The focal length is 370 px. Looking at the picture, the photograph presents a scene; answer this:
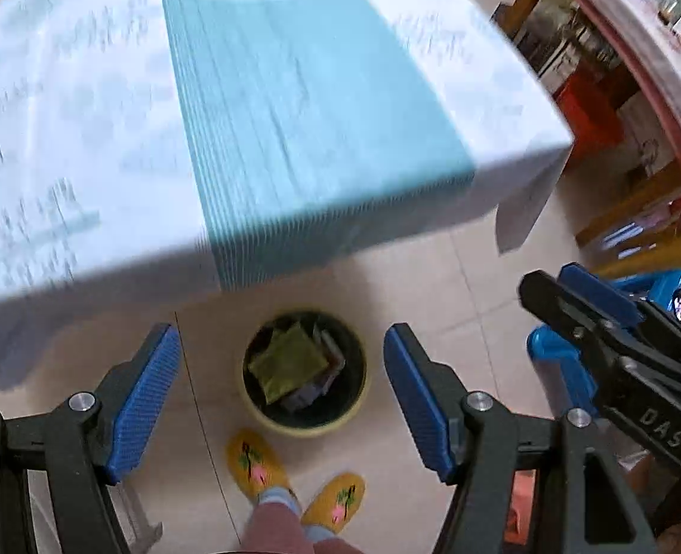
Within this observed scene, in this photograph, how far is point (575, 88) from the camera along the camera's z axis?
3.793 ft

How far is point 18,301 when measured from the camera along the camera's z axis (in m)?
0.192

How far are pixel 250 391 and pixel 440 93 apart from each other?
0.628 metres

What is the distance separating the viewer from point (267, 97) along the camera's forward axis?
271 millimetres

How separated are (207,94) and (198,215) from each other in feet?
0.364

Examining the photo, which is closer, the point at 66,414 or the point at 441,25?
the point at 66,414

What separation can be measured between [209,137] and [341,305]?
2.398 ft

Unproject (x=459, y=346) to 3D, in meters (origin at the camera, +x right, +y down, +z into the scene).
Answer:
(0.339, 0.200, 0.998)

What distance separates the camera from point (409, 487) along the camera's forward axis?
884mm

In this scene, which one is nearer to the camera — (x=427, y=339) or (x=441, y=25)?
(x=441, y=25)

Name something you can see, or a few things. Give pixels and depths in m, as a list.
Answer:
- green packet (287, 367): 0.786 m
- teal runner (293, 92): 0.278 m

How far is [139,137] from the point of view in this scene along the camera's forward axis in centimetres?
23.7

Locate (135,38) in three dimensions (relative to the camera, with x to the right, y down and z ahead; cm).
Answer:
(-19.2, -22.7, 25.8)

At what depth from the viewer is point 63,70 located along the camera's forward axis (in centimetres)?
23.2

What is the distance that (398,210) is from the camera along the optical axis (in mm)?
306

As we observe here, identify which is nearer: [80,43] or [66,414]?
[66,414]

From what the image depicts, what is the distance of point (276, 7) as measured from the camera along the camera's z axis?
0.304 meters

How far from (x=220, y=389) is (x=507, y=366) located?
82.0 centimetres
